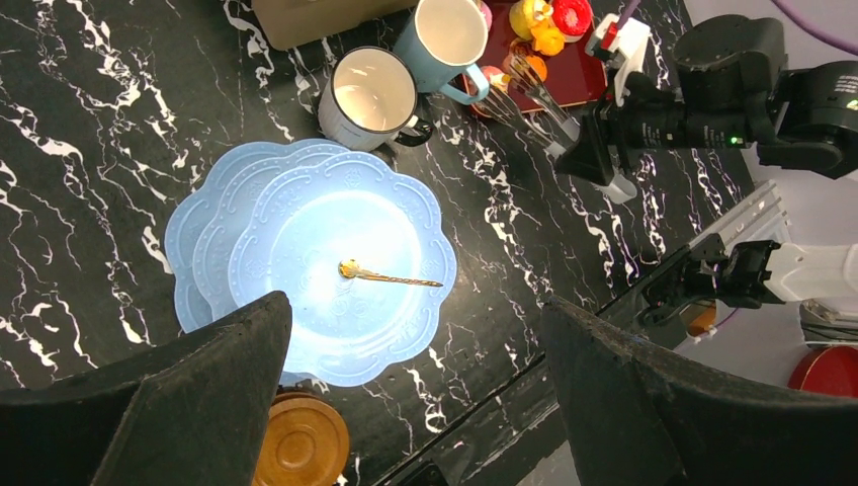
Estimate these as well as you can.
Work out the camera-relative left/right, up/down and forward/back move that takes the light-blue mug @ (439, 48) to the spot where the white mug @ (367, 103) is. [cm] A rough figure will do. left by 7, down by 6 and back by 2
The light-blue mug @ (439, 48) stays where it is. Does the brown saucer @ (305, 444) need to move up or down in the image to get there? up
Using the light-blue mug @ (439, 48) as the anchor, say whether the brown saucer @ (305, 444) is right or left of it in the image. left
